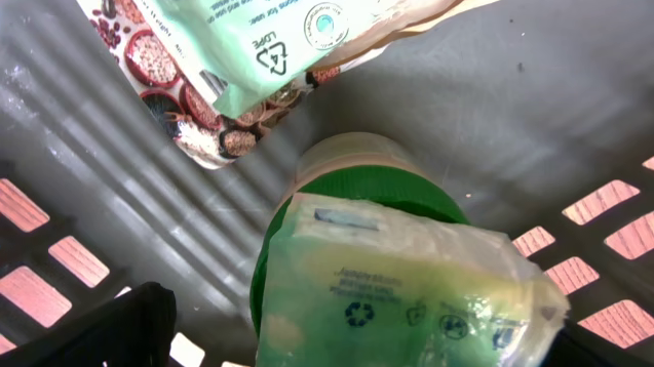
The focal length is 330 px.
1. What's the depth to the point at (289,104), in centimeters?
13.9 cm
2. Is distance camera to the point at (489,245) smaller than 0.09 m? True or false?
true
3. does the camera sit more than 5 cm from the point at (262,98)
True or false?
true
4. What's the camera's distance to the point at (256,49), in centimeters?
9.9 cm
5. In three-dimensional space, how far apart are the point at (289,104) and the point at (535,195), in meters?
0.128 m
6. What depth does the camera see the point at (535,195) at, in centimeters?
16.3 cm
